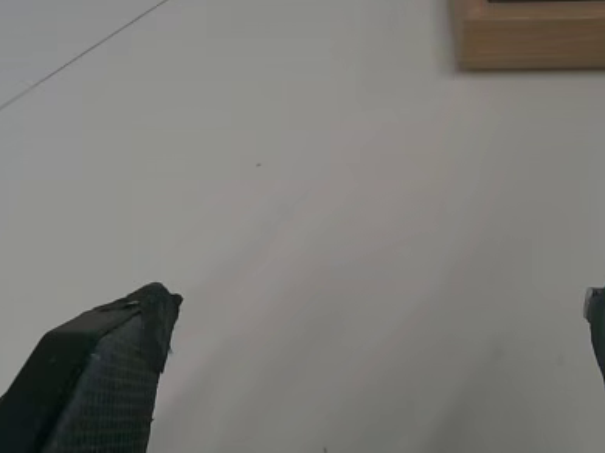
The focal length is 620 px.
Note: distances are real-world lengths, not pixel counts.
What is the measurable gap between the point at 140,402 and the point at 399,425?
87 millimetres

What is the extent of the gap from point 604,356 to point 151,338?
0.07 m

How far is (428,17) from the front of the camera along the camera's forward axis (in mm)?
259

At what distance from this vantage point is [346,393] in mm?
162

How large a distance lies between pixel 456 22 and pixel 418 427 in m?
0.16

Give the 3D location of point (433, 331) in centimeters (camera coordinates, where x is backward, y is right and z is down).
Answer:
(-17.1, 3.7, 3.0)

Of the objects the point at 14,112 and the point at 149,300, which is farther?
the point at 14,112

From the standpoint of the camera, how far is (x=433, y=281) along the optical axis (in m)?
0.18

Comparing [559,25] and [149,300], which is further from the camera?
[559,25]

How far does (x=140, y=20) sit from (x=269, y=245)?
141 mm

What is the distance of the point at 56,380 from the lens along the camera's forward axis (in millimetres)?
69

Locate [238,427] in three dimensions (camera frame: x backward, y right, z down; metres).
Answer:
(-0.155, -0.016, 0.052)

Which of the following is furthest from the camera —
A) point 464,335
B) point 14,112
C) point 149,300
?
point 14,112

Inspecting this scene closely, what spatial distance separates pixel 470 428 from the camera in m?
0.15

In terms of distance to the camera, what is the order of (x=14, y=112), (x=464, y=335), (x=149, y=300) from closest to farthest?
(x=149, y=300) < (x=464, y=335) < (x=14, y=112)

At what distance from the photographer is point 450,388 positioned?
0.16m

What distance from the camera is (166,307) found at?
103mm

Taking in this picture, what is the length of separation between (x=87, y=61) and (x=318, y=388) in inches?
6.99

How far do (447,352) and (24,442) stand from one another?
0.13 metres

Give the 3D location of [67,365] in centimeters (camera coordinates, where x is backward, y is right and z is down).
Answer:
(-7.1, -2.7, 1.6)

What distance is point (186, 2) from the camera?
11.06 inches

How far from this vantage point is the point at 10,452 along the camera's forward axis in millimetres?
61
